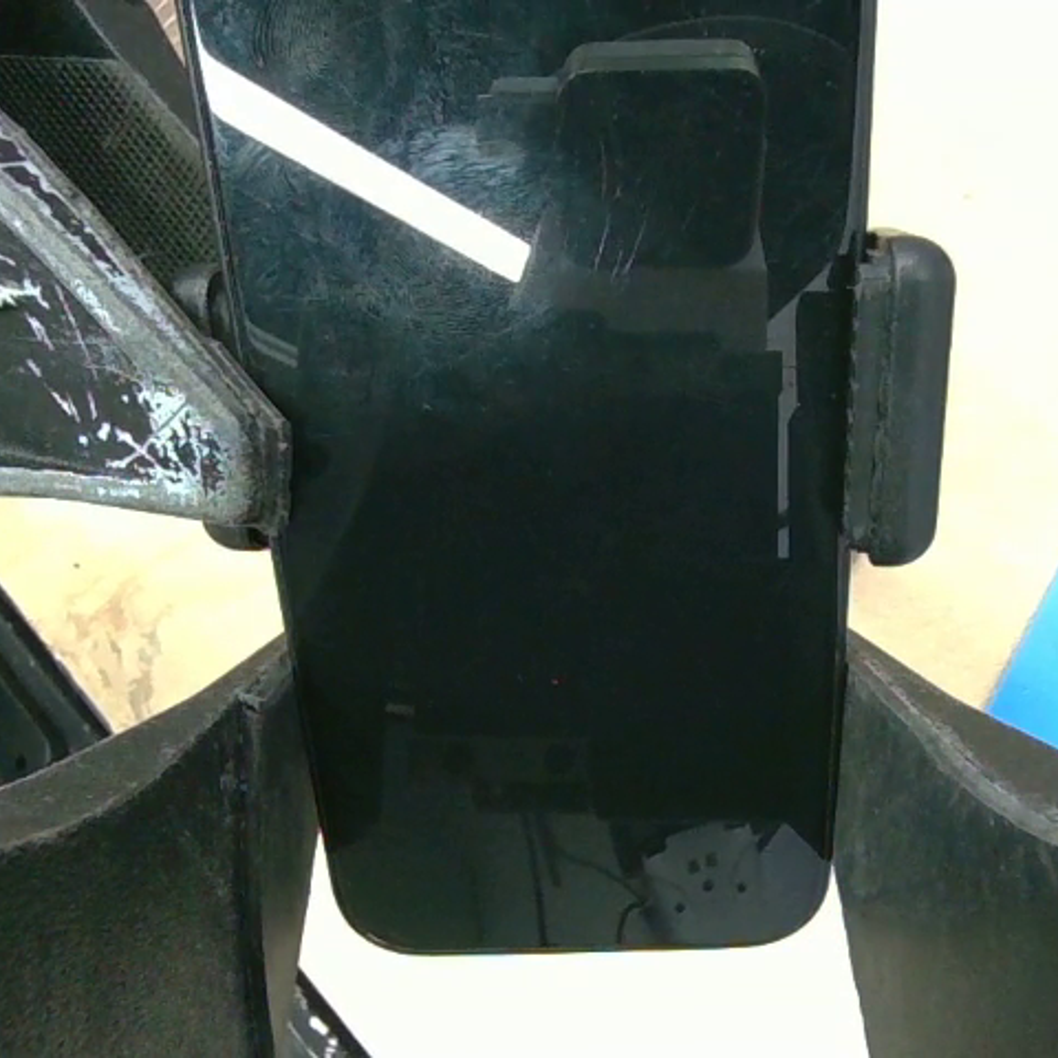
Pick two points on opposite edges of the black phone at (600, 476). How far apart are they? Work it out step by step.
Real size ~ 6.5 cm
Opposite edges: (294, 476), (840, 476)
Size in the image = 840 - 294 = 546 px
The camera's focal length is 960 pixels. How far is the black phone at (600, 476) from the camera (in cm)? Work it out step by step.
Depth = focal length * real size / size in the image = 960 * 6.5 / 546 = 11.4 cm
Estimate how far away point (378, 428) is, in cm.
11.2
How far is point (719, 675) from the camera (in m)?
0.12
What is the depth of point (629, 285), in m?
0.11
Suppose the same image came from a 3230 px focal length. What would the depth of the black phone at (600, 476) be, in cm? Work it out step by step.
Depth = focal length * real size / size in the image = 3230 * 6.5 / 546 = 38.5 cm
